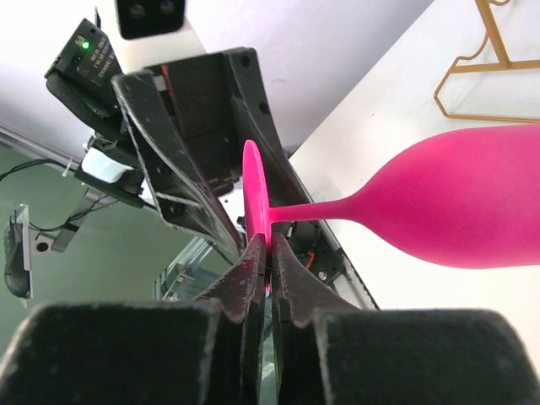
Operator: Which is closer to the camera if you compare the spot at pixel 380,75 and the bowl located at 472,203?
Robot: the bowl located at 472,203
Operator: Is the spot at pixel 159,63 farther from the camera than the spot at pixel 85,46? Return a boolean.
Robot: false
Operator: The spot at pixel 461,240 is how far from the camera?
Robot: about 0.157 metres
Operator: Tell me the distance from the camera to the spot at pixel 111,244.
Robot: about 1.332 metres
Operator: Find the distance between the spot at pixel 311,66 and the camera.
Robot: about 0.735 metres
